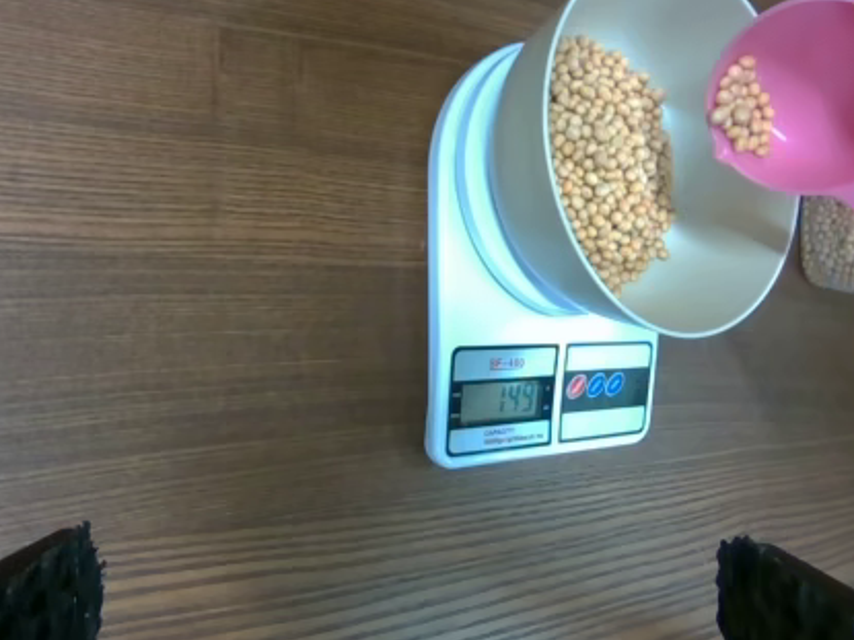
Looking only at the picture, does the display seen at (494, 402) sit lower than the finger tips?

no

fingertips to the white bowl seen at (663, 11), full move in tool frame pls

11.4 centimeters right, 7.1 centimeters up and 28.1 centimeters forward

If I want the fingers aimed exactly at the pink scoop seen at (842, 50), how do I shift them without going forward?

15.1 centimeters right and 5.9 centimeters up

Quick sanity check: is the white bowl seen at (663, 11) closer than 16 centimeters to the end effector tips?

no

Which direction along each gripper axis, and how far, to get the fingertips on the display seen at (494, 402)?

3.5 centimeters right, 10.8 centimeters down and 21.9 centimeters forward

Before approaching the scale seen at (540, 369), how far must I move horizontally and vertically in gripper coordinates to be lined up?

6.0 centimeters right and 9.9 centimeters down

